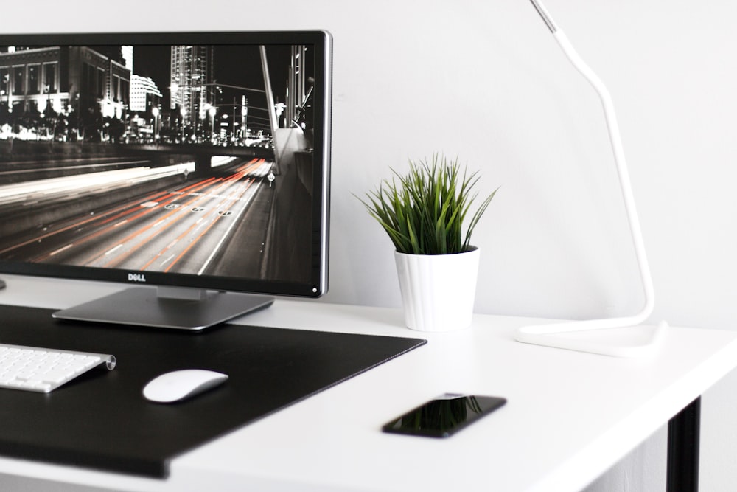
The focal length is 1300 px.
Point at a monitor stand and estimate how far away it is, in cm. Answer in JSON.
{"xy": [166, 307], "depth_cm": 182.8}
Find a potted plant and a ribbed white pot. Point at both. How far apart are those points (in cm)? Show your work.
Potted plant: pixel (432, 240), depth ≈ 172.4 cm
Ribbed white pot: pixel (438, 289), depth ≈ 170.8 cm
Difference across the image ≈ 6.5 cm
Depth difference = 172.4 - 170.8 = 1.6 cm
Straight-line distance = √(difference across the image² + depth difference²) = √(6.5² + 1.6²) = 6.7 cm
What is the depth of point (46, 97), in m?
1.83
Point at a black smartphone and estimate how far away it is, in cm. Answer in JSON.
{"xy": [444, 415], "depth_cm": 136.0}
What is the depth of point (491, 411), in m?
1.38
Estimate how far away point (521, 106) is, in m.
1.85
